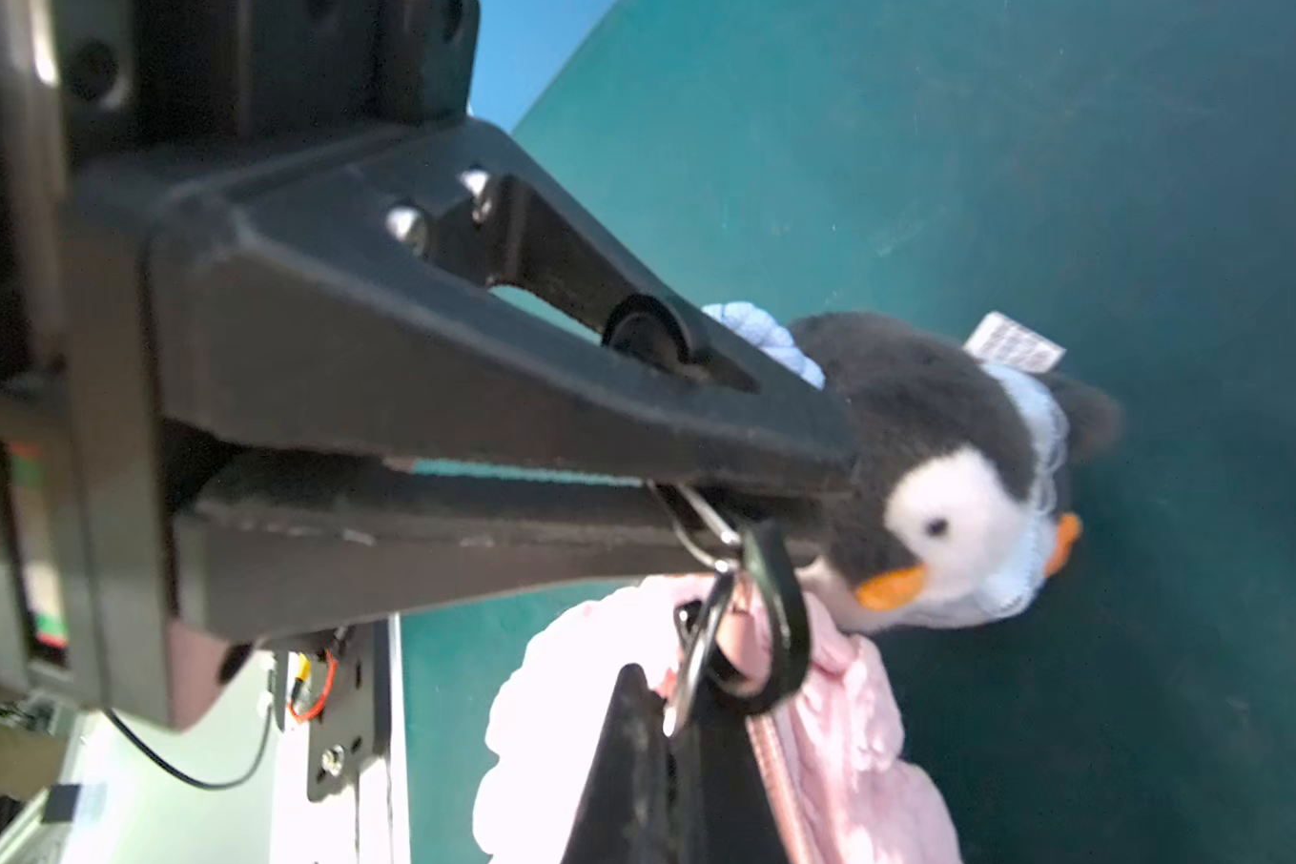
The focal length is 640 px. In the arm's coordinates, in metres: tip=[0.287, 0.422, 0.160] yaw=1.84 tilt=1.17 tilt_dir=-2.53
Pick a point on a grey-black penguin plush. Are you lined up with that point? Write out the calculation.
Grey-black penguin plush: at (953, 528)
Spot straight below the gripper: (640, 710)
Gap right in the picture ≈ 0.040 m
Gap up in the picture ≈ 0.028 m
Picture right, in the arm's axes = (cos(yaw), sin(yaw)) = (cos(1.84), sin(1.84)) = (-0.266, 0.964)
Picture up, in the arm's axes = (-sin(yaw), cos(yaw)) = (-0.964, -0.266)
Move = gap right * picture right + gap up * picture up = 0.040 * (-0.266, 0.964) + 0.028 * (-0.964, -0.266) = (-0.038, 0.031) m
New position = tip + move = (0.287, 0.422) + (-0.038, 0.031) = (0.249, 0.453) m
Distance to move = sqrt((-0.038)^2 + 0.031^2) = 0.049 m
Lined up (within 0.02 m)? 0.049 >= 0.02, so no
